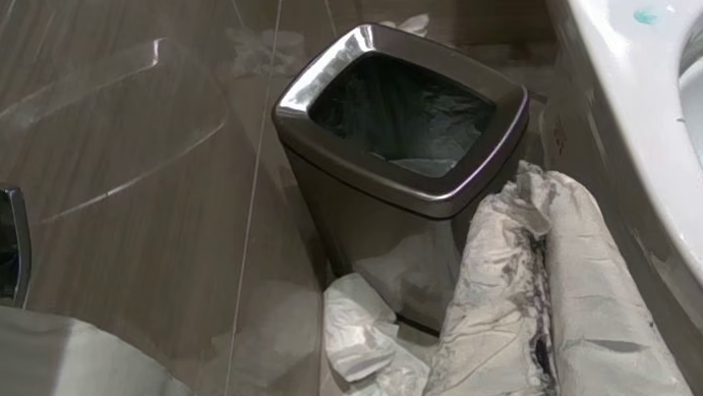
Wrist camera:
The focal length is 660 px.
Operator: What's the distance to the silver-rimmed waste bin located at (402,127) from the camera position in inches?
Robot: 30.9 in, roughly.
Operator: What's the distance to the surface at (355,187) from the camera position in inches?
Robot: 25.4 in, roughly.
Operator: What's the distance to the surface at (425,308) from the camera position in inches?
Robot: 30.5 in, roughly.
Operator: What's the distance to the surface at (163,352) from the camera position in inches?
Robot: 16.4 in, roughly.
Operator: What's the distance to the surface at (469,183) from the camera position in inches?
Robot: 23.3 in, roughly.
Operator: What's the distance to the surface at (221,137) from the camera position in inches?
Robot: 22.1 in, roughly.
Operator: Judging by depth only, is the surface at (90,57) nearer to the viewer than the surface at (620,98)? Reply YES or NO.
Robot: YES
Operator: The surface at (355,187) to the surface at (620,98), how far in inches?
Robot: Straight line: 10.6 in.
